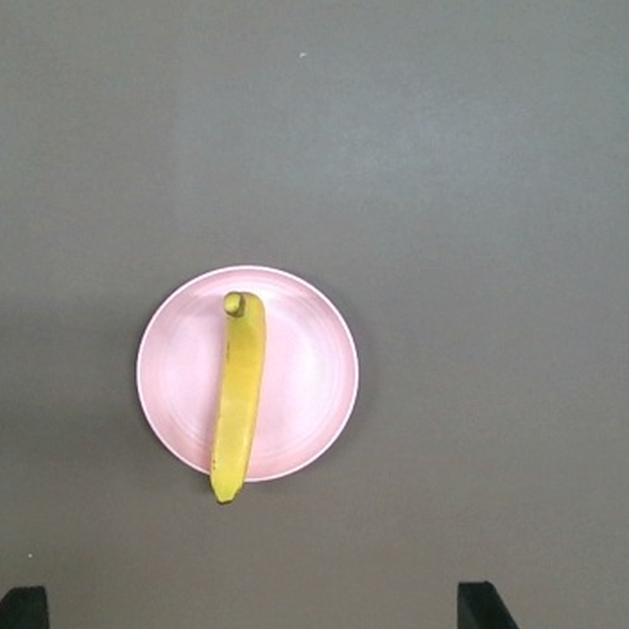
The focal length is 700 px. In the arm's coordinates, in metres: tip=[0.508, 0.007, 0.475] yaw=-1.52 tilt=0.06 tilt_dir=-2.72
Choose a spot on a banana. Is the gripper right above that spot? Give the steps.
Banana: at (246, 328)
Where the gripper would land: (272, 324)
Gap right in the image ≈ -0.021 m
Gap up in the image ≈ 0.002 m
Image right, in the arm's axes = (cos(yaw), sin(yaw)) = (cos(-1.52), sin(-1.52)) = (0.051, -0.999)
Image up, in the arm's axes = (-sin(yaw), cos(yaw)) = (0.999, 0.051)
Move = gap right × image right + gap up × image up = -0.021 × (0.051, -0.999) + 0.002 × (0.999, 0.051) = (0.001, 0.021) m
New position = tip + move = (0.508, 0.007) + (0.001, 0.021) = (0.509, 0.028) m
Length of the move = √(0.001² + 0.021²) = 0.021 m
Lined up (within 0.02 m)? 0.021 ≥ 0.02, so no
